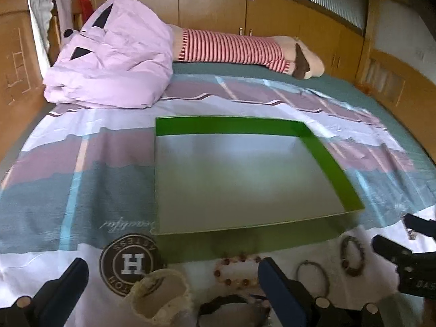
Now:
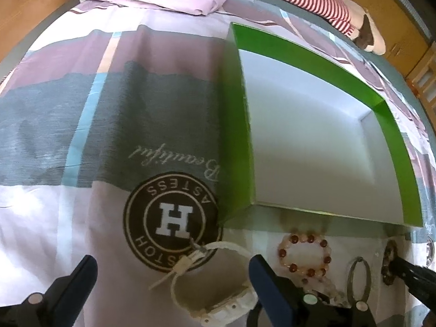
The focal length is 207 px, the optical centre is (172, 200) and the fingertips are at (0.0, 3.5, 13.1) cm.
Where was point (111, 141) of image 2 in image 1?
[87, 219]
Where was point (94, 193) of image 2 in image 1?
[79, 252]
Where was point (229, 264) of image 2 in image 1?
[175, 288]
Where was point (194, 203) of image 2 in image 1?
[144, 251]
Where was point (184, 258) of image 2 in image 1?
[137, 282]
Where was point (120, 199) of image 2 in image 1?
[96, 254]
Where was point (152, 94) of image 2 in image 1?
[112, 182]
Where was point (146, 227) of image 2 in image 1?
[115, 270]
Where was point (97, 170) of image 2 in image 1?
[80, 238]
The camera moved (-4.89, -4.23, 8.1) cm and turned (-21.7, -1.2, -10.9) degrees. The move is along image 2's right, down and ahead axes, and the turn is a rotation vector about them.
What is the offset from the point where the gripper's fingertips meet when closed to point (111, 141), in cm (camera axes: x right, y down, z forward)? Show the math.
Same point in image 1: (87, 219)
Lens distortion: too large to triangulate
Depth by eye ≈ 17.0 cm
Right of the camera ≈ -5.3 cm
Down from the camera ≈ -5.2 cm
From the fingertips = (right, down, depth) − fingertips = (-5.3, -5.2, 17.0) − (0.0, 3.5, 13.1) = (-5.3, -8.7, 3.9) cm
Between the fingers? no
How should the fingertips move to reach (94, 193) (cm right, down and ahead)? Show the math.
Same point in image 1: (79, 252)
Lens distortion: too large to triangulate
Depth by eye ≈ 15.0 cm
Right of the camera ≈ -6.0 cm
Down from the camera ≈ -0.5 cm
From the fingertips = (right, down, depth) − fingertips = (-6.0, -0.5, 15.0) − (0.0, 3.5, 13.1) = (-6.0, -4.0, 1.9) cm
Between the fingers? no
